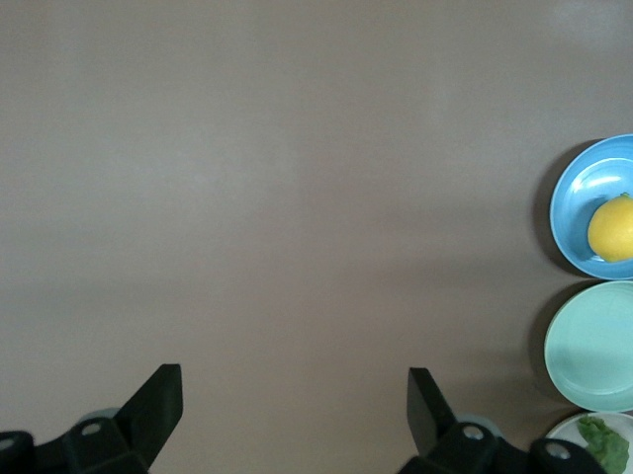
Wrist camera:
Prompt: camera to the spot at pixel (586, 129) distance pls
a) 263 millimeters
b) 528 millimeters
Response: b

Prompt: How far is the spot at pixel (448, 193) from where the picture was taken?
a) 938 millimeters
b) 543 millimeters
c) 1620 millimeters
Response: b

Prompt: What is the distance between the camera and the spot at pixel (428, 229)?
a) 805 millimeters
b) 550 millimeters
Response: b

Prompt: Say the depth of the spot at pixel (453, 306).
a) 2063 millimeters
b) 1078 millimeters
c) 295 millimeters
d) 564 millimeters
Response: d

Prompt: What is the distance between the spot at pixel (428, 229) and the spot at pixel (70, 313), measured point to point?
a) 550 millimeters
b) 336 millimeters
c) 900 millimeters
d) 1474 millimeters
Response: a

